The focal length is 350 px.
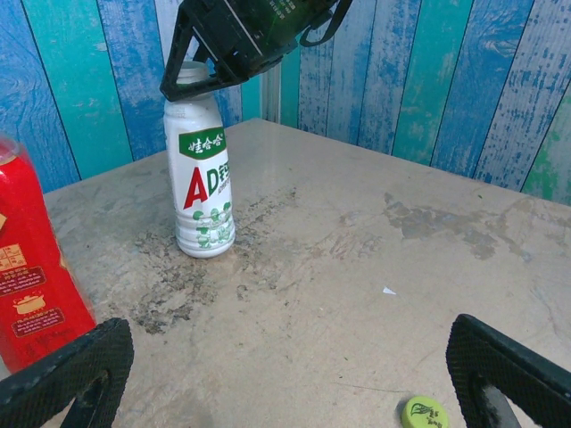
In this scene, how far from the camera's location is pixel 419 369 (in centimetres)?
28.6

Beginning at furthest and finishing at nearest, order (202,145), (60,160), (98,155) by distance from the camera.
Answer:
(98,155)
(60,160)
(202,145)

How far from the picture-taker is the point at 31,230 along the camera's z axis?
0.691ft

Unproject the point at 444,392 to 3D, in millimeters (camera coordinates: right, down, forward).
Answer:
(123, 140, 270)

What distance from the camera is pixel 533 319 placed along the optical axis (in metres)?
0.335

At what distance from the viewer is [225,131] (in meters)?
0.740

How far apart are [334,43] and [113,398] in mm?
746

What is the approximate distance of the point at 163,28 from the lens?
581 mm

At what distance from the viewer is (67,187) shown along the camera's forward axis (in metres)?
0.514

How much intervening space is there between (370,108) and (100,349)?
715 millimetres

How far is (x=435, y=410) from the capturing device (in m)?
0.246

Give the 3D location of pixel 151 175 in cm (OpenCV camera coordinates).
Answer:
(-21.9, -6.3, 55.9)

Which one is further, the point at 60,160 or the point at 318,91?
the point at 318,91

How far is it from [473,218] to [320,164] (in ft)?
0.852

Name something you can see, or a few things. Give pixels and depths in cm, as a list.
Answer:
- yellow-green cap [424,414]: 24.4 cm
- red bottle [31,285]: 22.4 cm

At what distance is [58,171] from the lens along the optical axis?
519 mm

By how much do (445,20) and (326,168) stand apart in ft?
1.023

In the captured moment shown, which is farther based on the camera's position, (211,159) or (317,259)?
(317,259)
